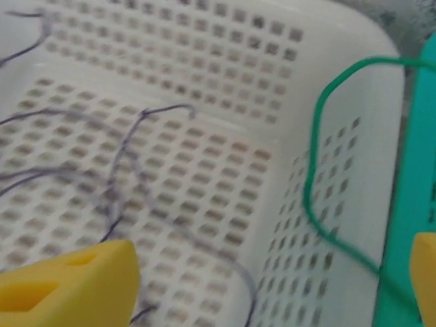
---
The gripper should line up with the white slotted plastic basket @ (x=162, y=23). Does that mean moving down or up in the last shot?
up

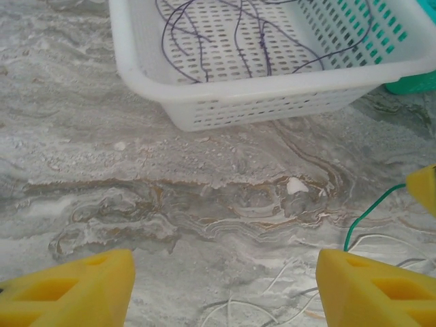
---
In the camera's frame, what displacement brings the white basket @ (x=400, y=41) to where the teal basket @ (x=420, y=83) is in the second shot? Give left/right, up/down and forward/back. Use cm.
right by 6.0 centimeters; down by 2.3 centimeters; forward by 5.5 centimeters

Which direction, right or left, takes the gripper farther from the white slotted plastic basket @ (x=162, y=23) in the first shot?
right

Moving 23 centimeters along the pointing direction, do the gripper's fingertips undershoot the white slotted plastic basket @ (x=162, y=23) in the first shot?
no

